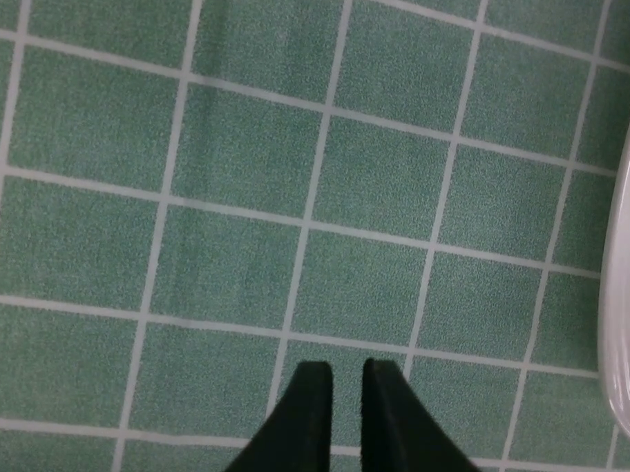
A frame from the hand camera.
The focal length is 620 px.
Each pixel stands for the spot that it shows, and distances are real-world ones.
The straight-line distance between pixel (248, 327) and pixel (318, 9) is 10.4 centimeters.
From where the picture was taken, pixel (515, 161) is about 22.1 centimeters away.
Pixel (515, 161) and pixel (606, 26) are 5.9 centimeters apart.
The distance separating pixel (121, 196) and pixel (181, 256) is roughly 2.5 centimeters.
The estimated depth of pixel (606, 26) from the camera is 22.5 centimeters.
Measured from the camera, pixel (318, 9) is 19.9 centimeters away.
